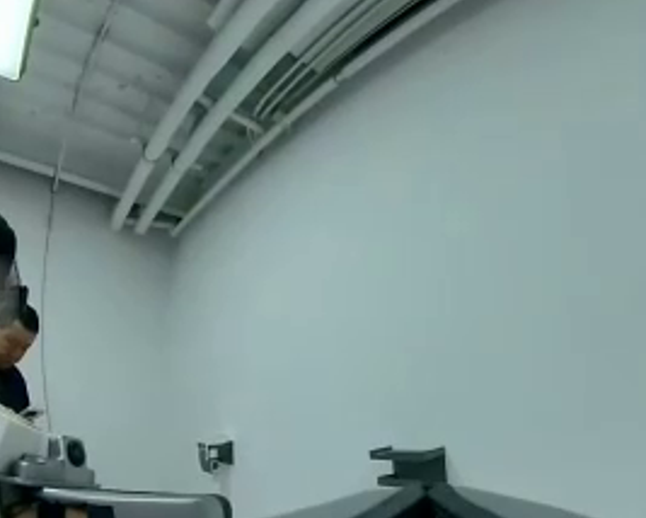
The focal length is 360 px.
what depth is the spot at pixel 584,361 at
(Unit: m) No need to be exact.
It's 0.55 m away.

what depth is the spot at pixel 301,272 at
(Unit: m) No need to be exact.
It's 1.42 m away.

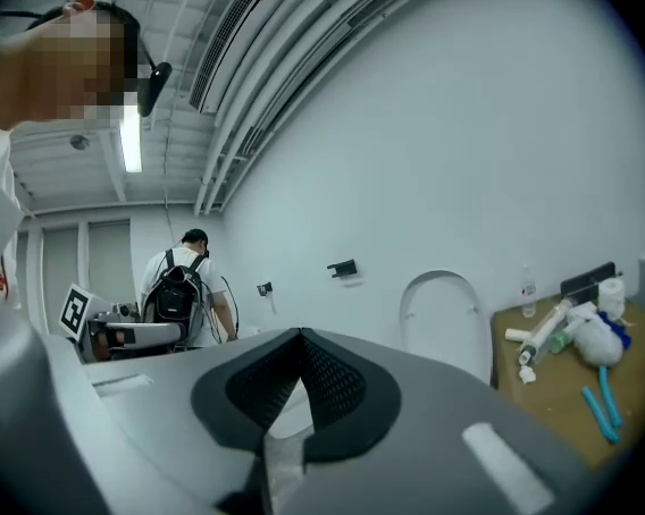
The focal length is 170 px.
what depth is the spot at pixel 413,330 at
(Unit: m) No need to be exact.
It's 0.69 m away.

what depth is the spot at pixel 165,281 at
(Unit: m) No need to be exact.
It's 0.70 m away.

